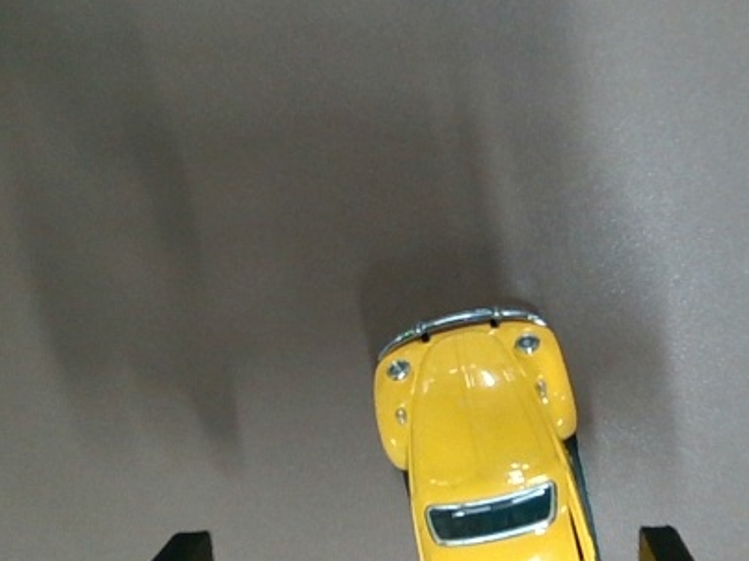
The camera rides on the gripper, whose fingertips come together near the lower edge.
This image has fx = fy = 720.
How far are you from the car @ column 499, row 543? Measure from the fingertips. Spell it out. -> three centimetres
